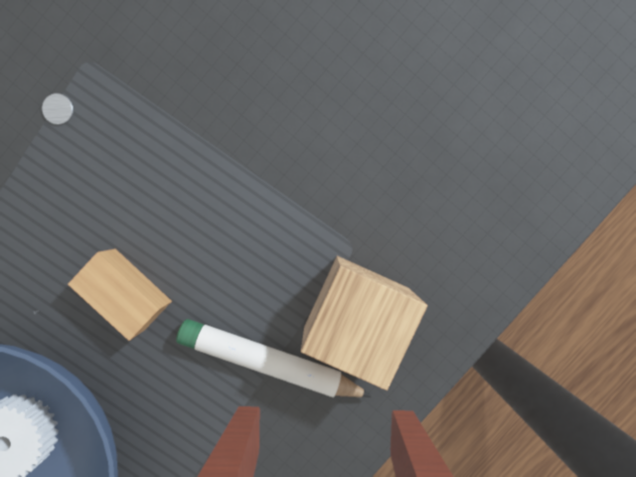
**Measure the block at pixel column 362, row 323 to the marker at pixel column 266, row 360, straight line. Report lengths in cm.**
approx 7.9 centimetres

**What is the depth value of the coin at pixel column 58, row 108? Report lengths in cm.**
The coin at pixel column 58, row 108 sits about 29.0 centimetres away.

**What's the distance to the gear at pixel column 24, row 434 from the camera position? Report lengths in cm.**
28.5 centimetres from the camera.

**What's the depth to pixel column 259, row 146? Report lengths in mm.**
I'd estimate 293 millimetres.

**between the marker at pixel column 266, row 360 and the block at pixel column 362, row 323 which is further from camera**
The marker sits farther back.

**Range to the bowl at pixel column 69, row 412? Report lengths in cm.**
The bowl at pixel column 69, row 412 sits about 30.2 centimetres away.

